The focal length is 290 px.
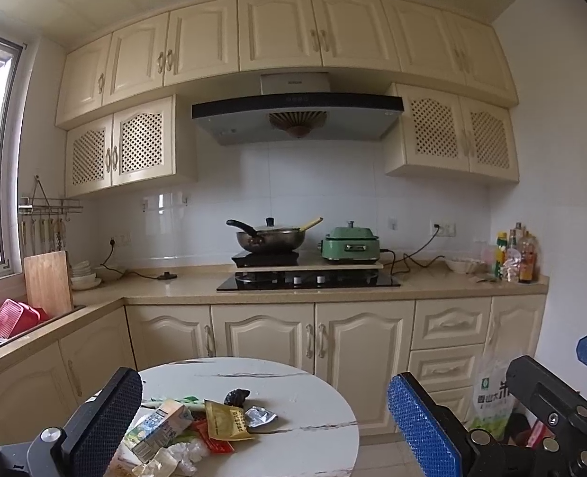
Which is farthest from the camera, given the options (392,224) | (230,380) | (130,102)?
(392,224)

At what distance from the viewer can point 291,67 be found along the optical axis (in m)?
1.08

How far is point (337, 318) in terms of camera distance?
1.02 metres

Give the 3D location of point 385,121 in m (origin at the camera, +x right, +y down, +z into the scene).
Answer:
(0.398, -0.509, 1.179)

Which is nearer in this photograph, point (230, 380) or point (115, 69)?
point (230, 380)

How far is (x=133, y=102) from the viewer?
1171 millimetres

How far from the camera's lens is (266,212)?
1.51 meters

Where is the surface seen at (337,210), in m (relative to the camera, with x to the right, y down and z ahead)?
(0.222, -0.143, 1.499)

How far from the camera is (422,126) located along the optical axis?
3.888 feet

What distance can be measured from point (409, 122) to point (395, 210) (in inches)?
18.78

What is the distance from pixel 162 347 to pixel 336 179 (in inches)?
44.46

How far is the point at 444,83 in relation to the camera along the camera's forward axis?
3.638 feet

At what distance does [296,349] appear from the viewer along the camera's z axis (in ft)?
3.40

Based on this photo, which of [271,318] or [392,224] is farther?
[392,224]

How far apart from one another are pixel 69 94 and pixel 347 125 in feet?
4.55

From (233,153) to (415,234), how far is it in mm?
1027

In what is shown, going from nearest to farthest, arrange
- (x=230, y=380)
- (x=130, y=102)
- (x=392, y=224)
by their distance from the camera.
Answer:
(x=230, y=380), (x=130, y=102), (x=392, y=224)

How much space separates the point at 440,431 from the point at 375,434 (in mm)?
1283

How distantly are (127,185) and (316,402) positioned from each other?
131.3cm

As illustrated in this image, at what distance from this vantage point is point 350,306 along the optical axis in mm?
1019

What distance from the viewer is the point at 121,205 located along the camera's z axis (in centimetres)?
152.6

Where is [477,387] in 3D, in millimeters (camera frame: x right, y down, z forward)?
(794, 571, 964)

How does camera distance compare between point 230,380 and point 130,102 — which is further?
point 130,102
